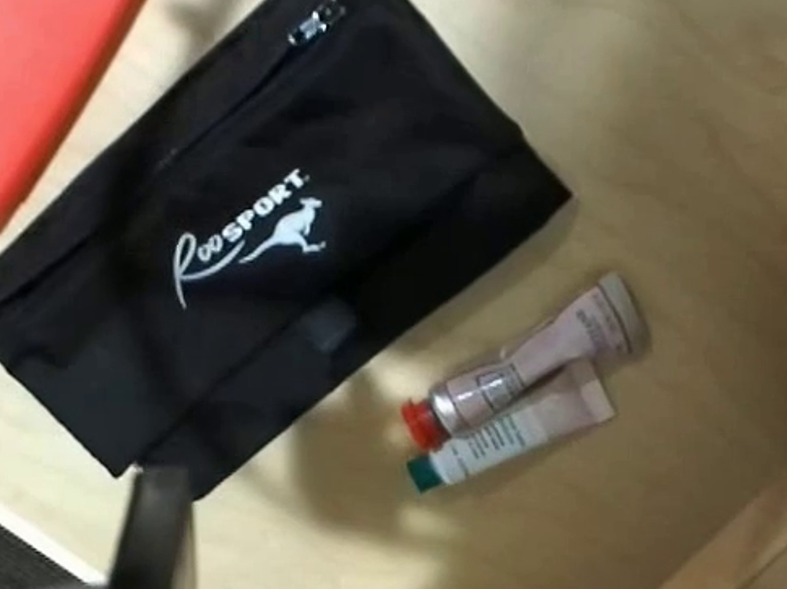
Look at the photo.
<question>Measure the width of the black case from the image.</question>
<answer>approximately 4.1 inches</answer>
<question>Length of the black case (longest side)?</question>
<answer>approximately 6.6 inches</answer>
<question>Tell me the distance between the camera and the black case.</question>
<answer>approximately 14.6 inches</answer>
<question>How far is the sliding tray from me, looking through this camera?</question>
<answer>approximately 14.0 inches</answer>
